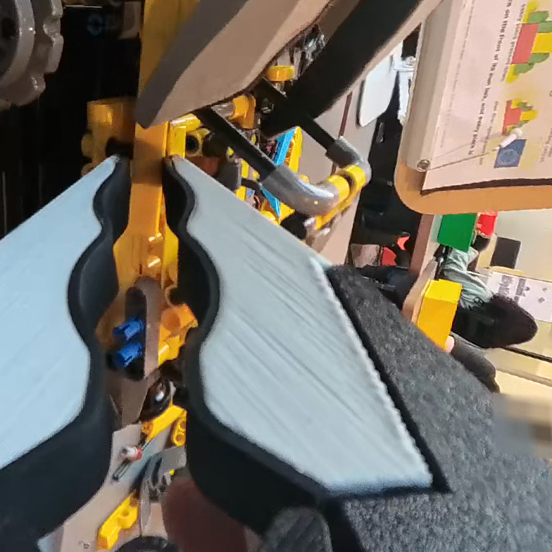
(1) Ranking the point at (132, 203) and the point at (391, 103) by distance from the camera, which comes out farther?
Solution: point at (391, 103)
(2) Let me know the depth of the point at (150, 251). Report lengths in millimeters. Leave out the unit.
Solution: 153
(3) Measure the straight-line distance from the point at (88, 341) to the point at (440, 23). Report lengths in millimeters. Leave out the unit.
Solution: 493
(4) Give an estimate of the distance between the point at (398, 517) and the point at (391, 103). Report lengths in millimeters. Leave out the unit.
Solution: 2211
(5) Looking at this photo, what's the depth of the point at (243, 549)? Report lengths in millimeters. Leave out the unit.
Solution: 192
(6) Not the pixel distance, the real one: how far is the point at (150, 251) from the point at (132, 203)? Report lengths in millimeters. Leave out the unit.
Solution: 15
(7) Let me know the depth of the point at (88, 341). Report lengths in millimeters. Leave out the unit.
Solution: 80
